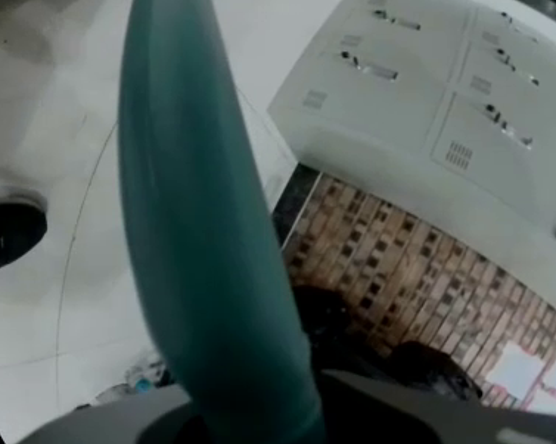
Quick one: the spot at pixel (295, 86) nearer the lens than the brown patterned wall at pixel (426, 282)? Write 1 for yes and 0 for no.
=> 1
